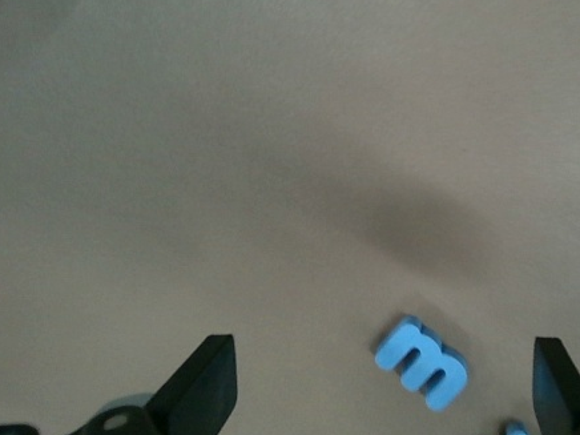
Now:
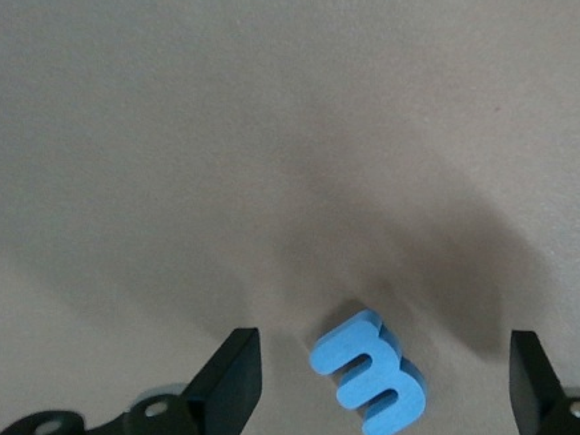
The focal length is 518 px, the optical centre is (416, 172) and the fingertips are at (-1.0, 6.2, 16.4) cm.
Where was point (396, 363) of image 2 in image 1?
[438, 350]
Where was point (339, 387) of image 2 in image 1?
[402, 376]
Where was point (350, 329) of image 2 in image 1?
[399, 332]
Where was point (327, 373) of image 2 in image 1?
[391, 368]
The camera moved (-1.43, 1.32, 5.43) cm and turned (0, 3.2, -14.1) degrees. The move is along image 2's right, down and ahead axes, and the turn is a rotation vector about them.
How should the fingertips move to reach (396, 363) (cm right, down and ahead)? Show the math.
Same point in image 1: (438, 350)
Lens distortion: small
Without the rotation = (438, 350) rotated by (0, -3.2, 14.1) degrees = (365, 347)
Disparity in x = 365 − 396 = -31 px
Pixels from centre = 365 − 416 = -51 px
Depth = (focal length × move right − pixels from centre × move ahead) / disparity = (518 × (-1.43) − (-51) × 5.43) / (-31) = (-740.74 − (-276.93)) / (-31) = -463.81 / (-31) = 15.0 cm
Right of the camera = (x − centre x) × depth / focal length = (396 − 416) × 15.0 / 518 = -0.6 cm
Down from the camera = (y − centre y) × depth / focal length = (363 − 172) × 15.0 / 518 = 5.5 cm
Offset = (right, down, depth) − fingertips = (-0.6, 5.5, 15.0) − (-1.0, 6.2, 16.4) = (0.4, -0.7, -1.4) cm
Would closing now pinch that exact spot? yes
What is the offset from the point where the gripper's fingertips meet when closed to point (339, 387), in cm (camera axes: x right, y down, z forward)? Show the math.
Same point in image 1: (402, 376)
Lens distortion: small
Without the rotation = (402, 376) rotated by (0, -3.2, 14.1) degrees = (324, 364)
Disparity in y = 364 − 387 = -23 px
Pixels from centre = 364 − 172 = 192 px
Depth = (focal length × move down − pixels from centre × move ahead) / disparity = (518 × 1.32 − 192 × 5.43) / (-23) = (683.76 − 1042.56) / (-23) = -358.8 / (-23) = 15.6 cm
Right of the camera = (x − centre x) × depth / focal length = (339 − 416) × 15.6 / 518 = -2.3 cm
Down from the camera = (y − centre y) × depth / focal length = (387 − 172) × 15.6 / 518 = 6.5 cm
Offset = (right, down, depth) − fingertips = (-2.3, 6.5, 15.6) − (-1.0, 6.2, 16.4) = (-1.3, 0.3, -0.8) cm
Would closing now pinch that exact spot? yes
